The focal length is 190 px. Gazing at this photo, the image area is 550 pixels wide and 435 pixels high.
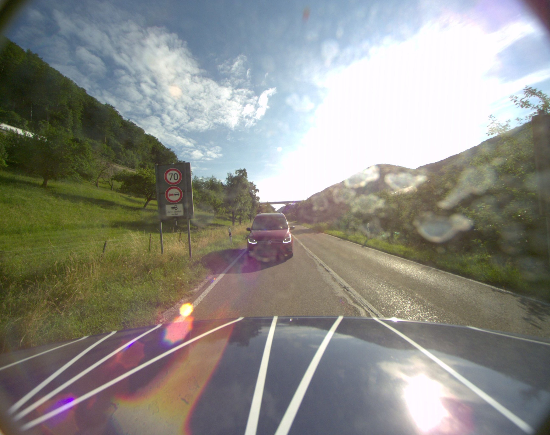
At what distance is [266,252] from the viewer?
6.75m

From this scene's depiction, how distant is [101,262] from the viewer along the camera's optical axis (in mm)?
6556

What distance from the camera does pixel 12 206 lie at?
14.1 meters

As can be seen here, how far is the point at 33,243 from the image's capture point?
9.91 meters

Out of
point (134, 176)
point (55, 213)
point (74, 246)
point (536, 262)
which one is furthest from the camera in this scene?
point (134, 176)

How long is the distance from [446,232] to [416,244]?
1266mm

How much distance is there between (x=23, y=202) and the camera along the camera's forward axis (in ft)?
50.8

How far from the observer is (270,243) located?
6778 mm

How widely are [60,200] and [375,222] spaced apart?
29.1 metres

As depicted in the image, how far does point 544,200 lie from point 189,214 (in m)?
8.87

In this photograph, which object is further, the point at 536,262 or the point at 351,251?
the point at 351,251

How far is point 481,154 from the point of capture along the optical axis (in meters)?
6.76

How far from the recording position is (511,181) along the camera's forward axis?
257 inches

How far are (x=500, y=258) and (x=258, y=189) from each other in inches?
1709

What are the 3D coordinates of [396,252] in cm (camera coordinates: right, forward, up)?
(485, 781, -133)

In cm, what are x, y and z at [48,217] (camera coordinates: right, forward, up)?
(-1645, 1396, 14)

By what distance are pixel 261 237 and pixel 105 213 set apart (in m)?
21.2

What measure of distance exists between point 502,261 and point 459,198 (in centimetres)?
417

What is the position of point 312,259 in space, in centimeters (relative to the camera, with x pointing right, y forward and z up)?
(140, 749, -155)

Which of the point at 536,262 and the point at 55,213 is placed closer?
the point at 536,262

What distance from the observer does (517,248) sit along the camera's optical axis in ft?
15.9

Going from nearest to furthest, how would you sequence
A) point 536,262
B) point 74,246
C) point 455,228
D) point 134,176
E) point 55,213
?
point 536,262, point 455,228, point 74,246, point 55,213, point 134,176

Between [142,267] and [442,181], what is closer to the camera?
[142,267]
